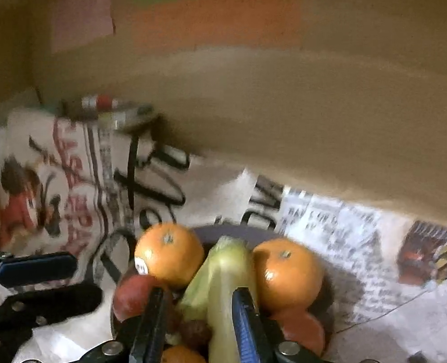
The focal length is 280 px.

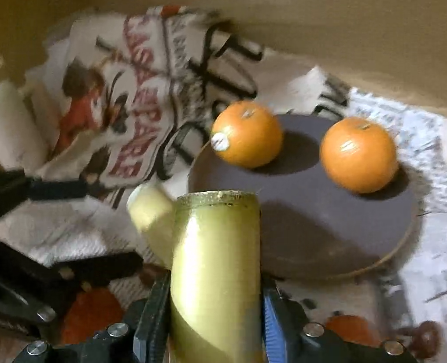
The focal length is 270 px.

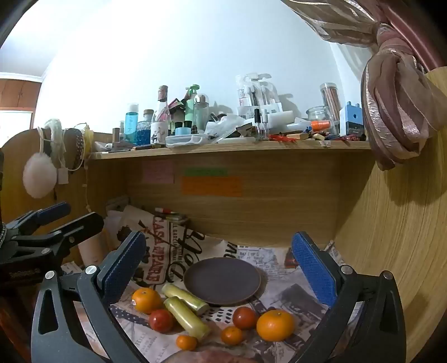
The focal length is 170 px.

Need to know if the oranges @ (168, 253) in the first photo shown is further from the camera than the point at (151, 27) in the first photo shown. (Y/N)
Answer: N
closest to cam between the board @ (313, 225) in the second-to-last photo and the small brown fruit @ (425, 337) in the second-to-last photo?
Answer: Closer: the small brown fruit
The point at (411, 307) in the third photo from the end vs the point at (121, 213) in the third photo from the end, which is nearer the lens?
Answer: the point at (411, 307) in the third photo from the end
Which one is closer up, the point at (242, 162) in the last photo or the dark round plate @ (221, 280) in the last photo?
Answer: The dark round plate @ (221, 280) in the last photo is closer to the camera.
